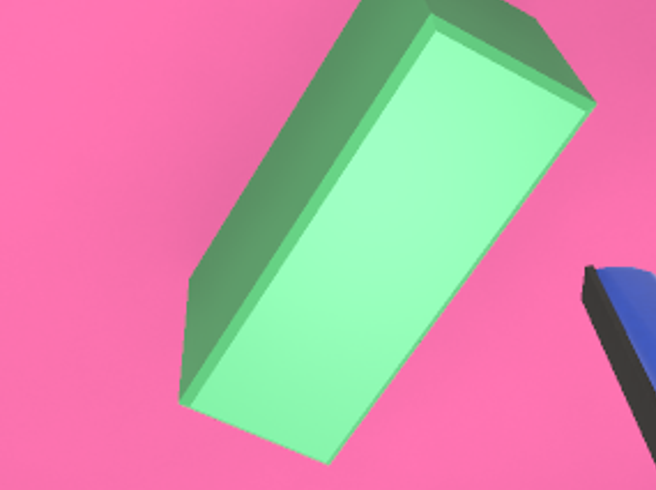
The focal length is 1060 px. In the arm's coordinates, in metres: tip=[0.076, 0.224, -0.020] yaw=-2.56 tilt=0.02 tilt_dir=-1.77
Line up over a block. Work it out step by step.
Block: pixel (374, 205)
Spot straight below the gripper: (269, 107)
Gap right in the picture: about 0.013 m
Gap up in the picture: about 0.001 m
Picture right, in the arm's axes = (cos(yaw), sin(yaw)) = (cos(-2.56), sin(-2.56)) = (-0.836, -0.549)
Picture up, in the arm's axes = (-sin(yaw), cos(yaw)) = (0.549, -0.836)
Move = gap right * picture right + gap up * picture up = 0.013 * (-0.836, -0.549) + 0.001 * (0.549, -0.836) = (-0.010, -0.008) m
Goal = tip + move = (0.076, 0.224) + (-0.010, -0.008) = (0.066, 0.216) m
Length of the move = sqrt((-0.010)^2 + (-0.008)^2) = 0.013 m
Lined up before the move (within 0.02 m)? 0.013 < 0.02, so yes
